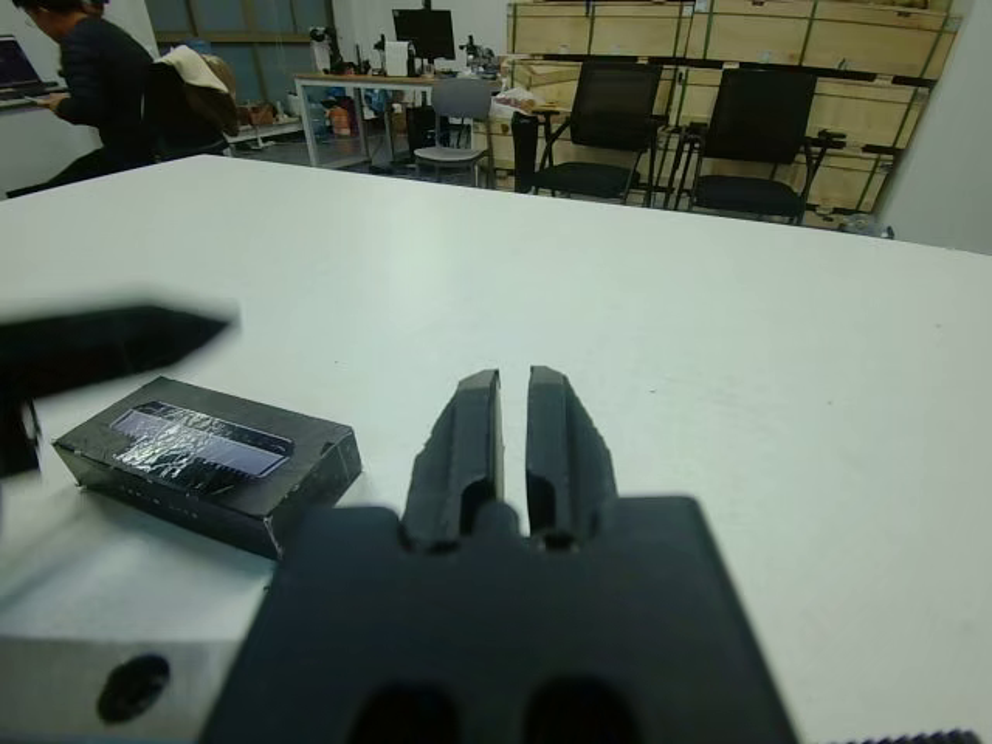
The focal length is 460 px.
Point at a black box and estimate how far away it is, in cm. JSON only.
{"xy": [233, 468], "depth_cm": 18.5}
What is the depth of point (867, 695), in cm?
14.6
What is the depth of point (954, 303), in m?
0.390
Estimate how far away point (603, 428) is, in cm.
24.9
